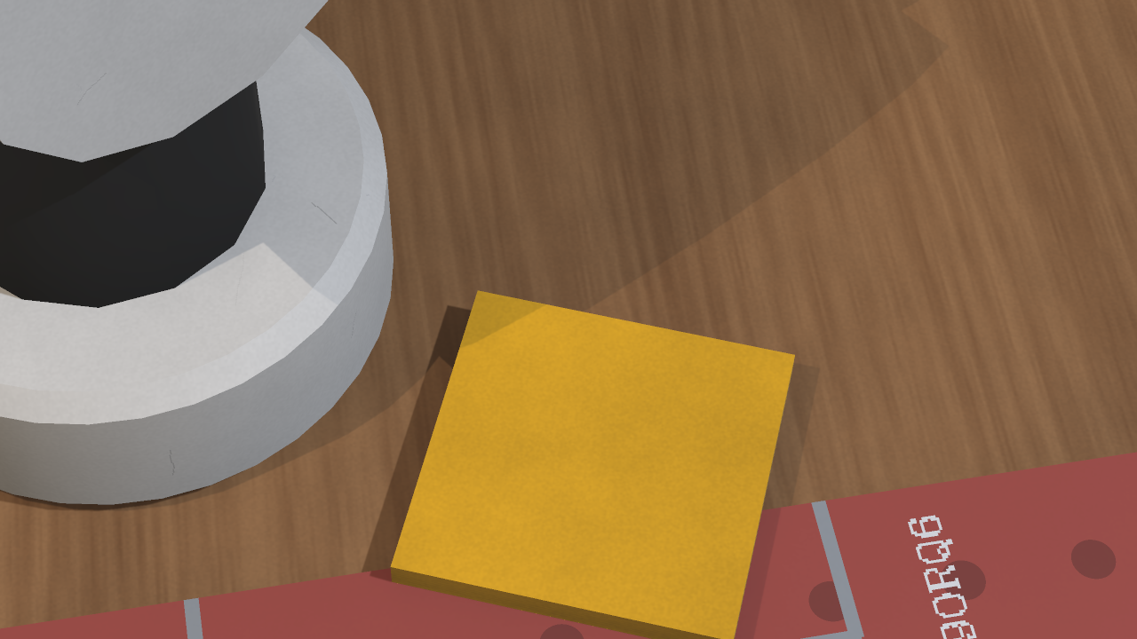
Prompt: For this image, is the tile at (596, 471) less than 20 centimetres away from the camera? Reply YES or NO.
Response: NO

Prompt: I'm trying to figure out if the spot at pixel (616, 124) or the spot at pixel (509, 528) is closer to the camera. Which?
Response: spot at pixel (509, 528)

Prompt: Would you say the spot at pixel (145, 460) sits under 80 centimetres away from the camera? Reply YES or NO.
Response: YES

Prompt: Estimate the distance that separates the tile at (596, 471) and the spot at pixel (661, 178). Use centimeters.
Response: 7.5

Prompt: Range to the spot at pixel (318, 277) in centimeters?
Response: 41.1

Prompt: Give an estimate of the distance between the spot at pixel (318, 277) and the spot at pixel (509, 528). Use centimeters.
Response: 5.5

